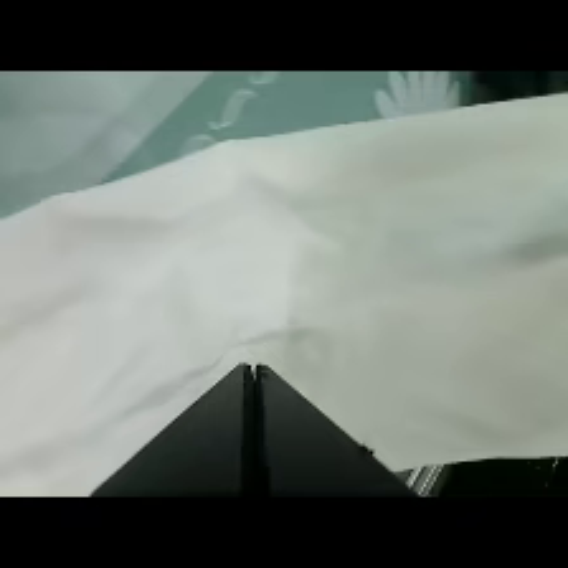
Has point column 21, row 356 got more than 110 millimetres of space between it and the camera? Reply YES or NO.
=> YES
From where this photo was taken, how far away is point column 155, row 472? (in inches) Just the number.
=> 4.6
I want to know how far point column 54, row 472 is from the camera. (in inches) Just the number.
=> 10.5
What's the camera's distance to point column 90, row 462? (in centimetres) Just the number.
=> 27.6
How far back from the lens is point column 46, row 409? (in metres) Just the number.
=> 0.258
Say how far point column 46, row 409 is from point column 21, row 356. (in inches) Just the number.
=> 1.0
